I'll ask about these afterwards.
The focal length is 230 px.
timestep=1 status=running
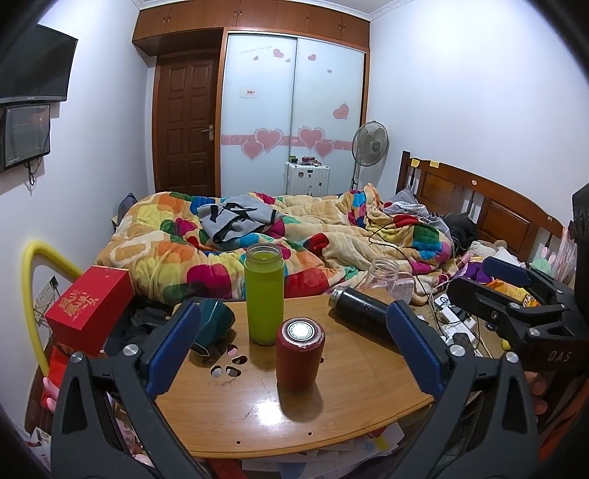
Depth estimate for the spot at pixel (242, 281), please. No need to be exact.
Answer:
Depth: 26 inches.
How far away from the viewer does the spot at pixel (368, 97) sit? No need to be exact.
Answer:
I'd estimate 81 inches.
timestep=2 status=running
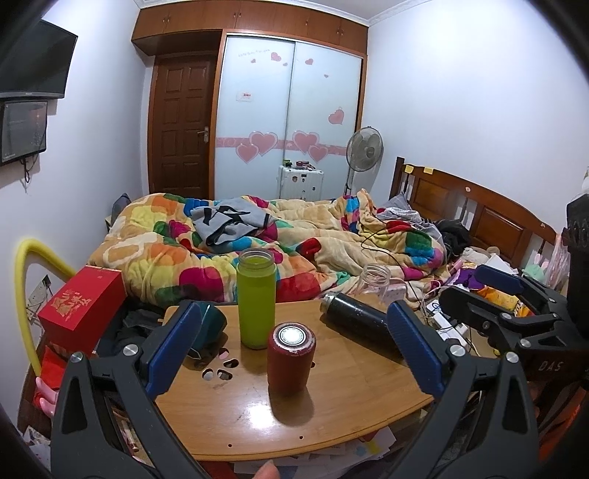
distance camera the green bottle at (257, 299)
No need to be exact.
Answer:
Depth: 13 inches.
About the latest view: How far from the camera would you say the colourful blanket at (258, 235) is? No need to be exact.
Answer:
Roughly 37 inches from the viewpoint.
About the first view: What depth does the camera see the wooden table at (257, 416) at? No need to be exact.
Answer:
Close to 10 inches.
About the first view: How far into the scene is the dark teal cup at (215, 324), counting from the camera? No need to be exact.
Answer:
Looks like 14 inches.
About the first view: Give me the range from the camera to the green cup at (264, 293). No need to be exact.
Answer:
Approximately 13 inches.
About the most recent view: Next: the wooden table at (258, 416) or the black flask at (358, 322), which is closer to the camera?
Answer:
It looks like the wooden table is nearer.
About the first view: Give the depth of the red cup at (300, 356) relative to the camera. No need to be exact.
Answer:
Its depth is about 10 inches.
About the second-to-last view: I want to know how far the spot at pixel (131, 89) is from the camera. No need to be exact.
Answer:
60 inches.
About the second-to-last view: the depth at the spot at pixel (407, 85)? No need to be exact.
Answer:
It's roughly 57 inches from the lens.
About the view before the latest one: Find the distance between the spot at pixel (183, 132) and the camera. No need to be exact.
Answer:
Roughly 91 inches.
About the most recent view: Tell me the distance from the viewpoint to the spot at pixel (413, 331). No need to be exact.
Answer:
The spot at pixel (413, 331) sits about 3 inches away.
